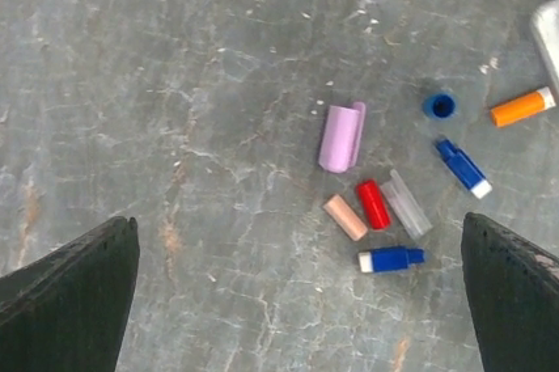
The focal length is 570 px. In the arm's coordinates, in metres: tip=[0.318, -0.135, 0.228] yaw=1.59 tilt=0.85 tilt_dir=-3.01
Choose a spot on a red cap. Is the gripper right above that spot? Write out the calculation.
Red cap: pixel (367, 190)
Going straight down, the gripper lands at: (342, 174)
Offset right in the image ≈ 0.015 m
Offset up in the image ≈ -0.011 m
Image right, in the arm's axes = (cos(yaw), sin(yaw)) = (cos(1.59), sin(1.59)) = (-0.019, 1.000)
Image up, in the arm's axes = (-sin(yaw), cos(yaw)) = (-1.000, -0.019)
Move = offset right × image right + offset up × image up = 0.015 × (-0.019, 1.000) + (-0.011) × (-1.000, -0.019) = (0.011, 0.015) m
New position = tip + move = (0.318, -0.135) + (0.011, 0.015) = (0.329, -0.120) m
Length of the move = √(0.011² + 0.015²) = 0.019 m
Lined up (within 0.02 m)? 0.019 < 0.02, so yes
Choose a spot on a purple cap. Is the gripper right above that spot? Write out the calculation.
Purple cap: pixel (343, 118)
Going straight down, the gripper lands at: (342, 174)
Offset right in the image ≈ 0.002 m
Offset up in the image ≈ 0.034 m
Image right, in the arm's axes = (cos(yaw), sin(yaw)) = (cos(1.59), sin(1.59)) = (-0.019, 1.000)
Image up, in the arm's axes = (-sin(yaw), cos(yaw)) = (-1.000, -0.019)
Move = offset right × image right + offset up × image up = 0.002 × (-0.019, 1.000) + 0.034 × (-1.000, -0.019) = (-0.034, 0.001) m
New position = tip + move = (0.318, -0.135) + (-0.034, 0.001) = (0.284, -0.134) m
Length of the move = √((-0.034)² + 0.001²) = 0.034 m
Lined up (within 0.02 m)? 0.034 ≥ 0.02, so no
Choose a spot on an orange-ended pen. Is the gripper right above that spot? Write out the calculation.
Orange-ended pen: pixel (529, 105)
Going straight down, the gripper lands at: (342, 174)
Offset right in the image ≈ 0.113 m
Offset up in the image ≈ 0.041 m
Image right, in the arm's axes = (cos(yaw), sin(yaw)) = (cos(1.59), sin(1.59)) = (-0.019, 1.000)
Image up, in the arm's axes = (-sin(yaw), cos(yaw)) = (-1.000, -0.019)
Move = offset right × image right + offset up × image up = 0.113 × (-0.019, 1.000) + 0.041 × (-1.000, -0.019) = (-0.043, 0.112) m
New position = tip + move = (0.318, -0.135) + (-0.043, 0.112) = (0.275, -0.023) m
Length of the move = √((-0.043)² + 0.112²) = 0.120 m
Lined up (within 0.02 m)? 0.120 ≥ 0.02, so no
